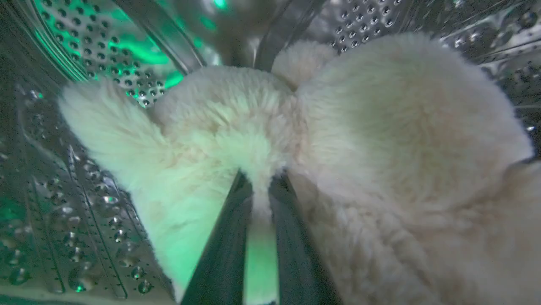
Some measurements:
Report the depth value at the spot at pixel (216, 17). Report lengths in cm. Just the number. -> 26.4
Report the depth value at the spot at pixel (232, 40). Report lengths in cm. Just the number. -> 28.4
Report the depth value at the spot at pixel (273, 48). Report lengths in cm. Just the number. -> 29.4
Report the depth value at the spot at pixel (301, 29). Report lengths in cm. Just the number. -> 28.2
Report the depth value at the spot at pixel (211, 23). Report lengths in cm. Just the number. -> 26.9
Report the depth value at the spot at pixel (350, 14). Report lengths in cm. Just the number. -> 26.8
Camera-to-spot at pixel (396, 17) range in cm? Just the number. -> 26.5
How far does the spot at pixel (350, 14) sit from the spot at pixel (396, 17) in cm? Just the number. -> 6.1
